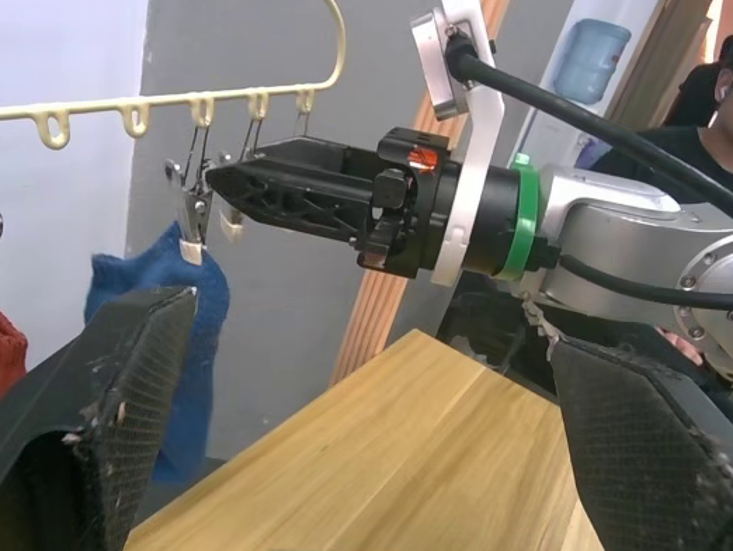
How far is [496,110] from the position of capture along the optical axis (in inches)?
8.61

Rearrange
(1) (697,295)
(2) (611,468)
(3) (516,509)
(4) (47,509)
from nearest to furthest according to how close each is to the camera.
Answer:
(4) (47,509), (2) (611,468), (1) (697,295), (3) (516,509)

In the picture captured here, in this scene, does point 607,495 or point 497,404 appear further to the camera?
point 497,404

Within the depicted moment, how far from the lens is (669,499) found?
7.1 centimetres

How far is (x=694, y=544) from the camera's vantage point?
0.218ft

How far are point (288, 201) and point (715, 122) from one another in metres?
1.034

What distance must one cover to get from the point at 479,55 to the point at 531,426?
44.5cm

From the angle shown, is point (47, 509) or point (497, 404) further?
point (497, 404)

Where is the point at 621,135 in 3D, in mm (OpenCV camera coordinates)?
(85, -47, 190)

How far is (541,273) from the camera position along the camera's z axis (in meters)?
0.245

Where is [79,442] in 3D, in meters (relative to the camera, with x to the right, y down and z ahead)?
(-0.031, 0.018, 0.058)

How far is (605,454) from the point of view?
8.6 centimetres

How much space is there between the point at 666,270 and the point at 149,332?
208 millimetres

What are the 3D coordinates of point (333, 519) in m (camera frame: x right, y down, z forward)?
(-0.025, 0.181, 0.401)

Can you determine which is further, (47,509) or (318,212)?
(318,212)

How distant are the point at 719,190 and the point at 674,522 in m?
0.153

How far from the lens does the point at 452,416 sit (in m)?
0.559

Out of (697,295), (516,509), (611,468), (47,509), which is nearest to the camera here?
(47,509)

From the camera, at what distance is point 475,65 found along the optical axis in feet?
0.654

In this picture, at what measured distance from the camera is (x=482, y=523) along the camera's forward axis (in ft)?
1.420

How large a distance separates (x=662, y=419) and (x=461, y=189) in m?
0.166

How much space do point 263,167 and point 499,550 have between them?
0.339 m

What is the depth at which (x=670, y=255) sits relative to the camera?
0.219 meters
